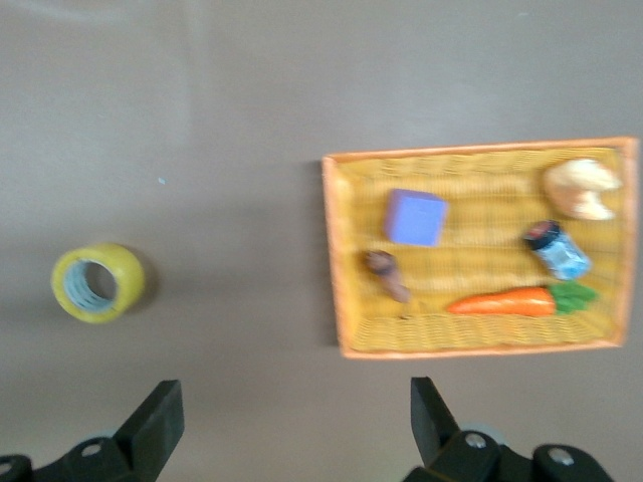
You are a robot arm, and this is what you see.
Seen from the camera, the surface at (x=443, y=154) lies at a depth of 19.1 inches.
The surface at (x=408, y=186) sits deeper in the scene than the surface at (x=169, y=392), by 16.3 inches.
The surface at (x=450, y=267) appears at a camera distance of 22.8 inches.
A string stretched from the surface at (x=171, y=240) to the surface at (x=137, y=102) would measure 7.9 inches.
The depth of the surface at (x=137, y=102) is 21.5 inches.
